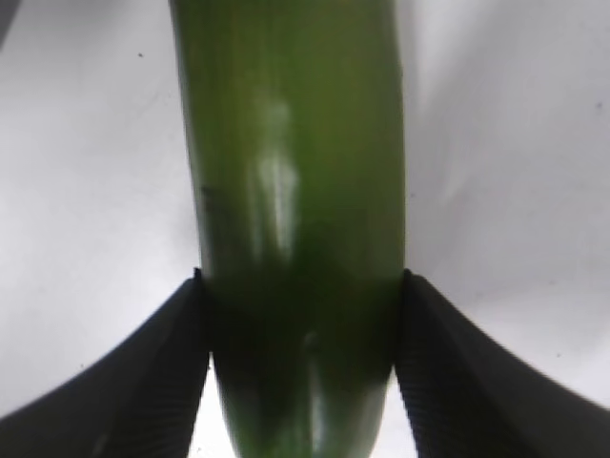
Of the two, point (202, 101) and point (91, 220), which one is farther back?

When point (202, 101) and point (91, 220) are compared by camera distance, the farther is point (91, 220).

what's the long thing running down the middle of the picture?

a dark green cucumber, or something like it

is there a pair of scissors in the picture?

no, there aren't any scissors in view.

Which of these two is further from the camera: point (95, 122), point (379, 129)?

Measured from the camera, the farther of point (95, 122) and point (379, 129) is point (95, 122).

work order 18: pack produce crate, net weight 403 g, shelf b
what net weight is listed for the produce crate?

the listed net weight is 403 g.

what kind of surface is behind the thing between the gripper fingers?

a pale, whitish surface

